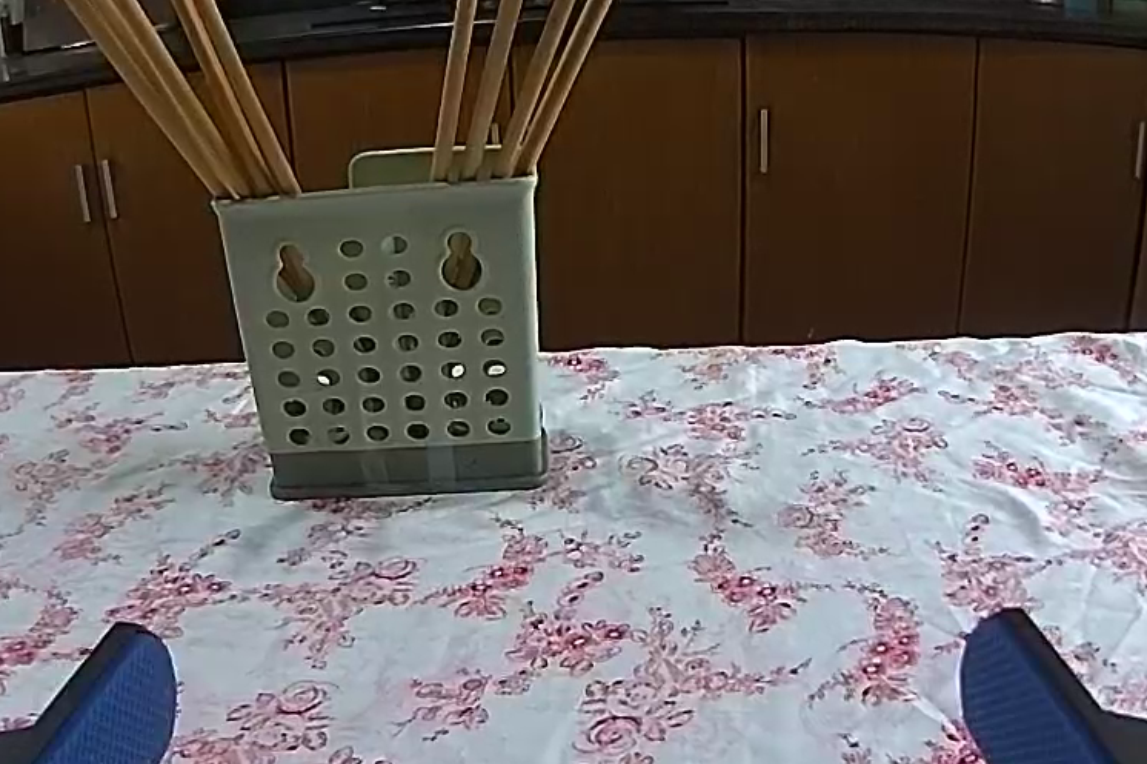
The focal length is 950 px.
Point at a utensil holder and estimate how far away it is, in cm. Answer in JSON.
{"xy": [388, 294], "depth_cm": 37.4}
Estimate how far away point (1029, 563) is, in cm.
33.8
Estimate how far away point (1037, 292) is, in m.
1.58
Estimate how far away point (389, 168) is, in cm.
39.8
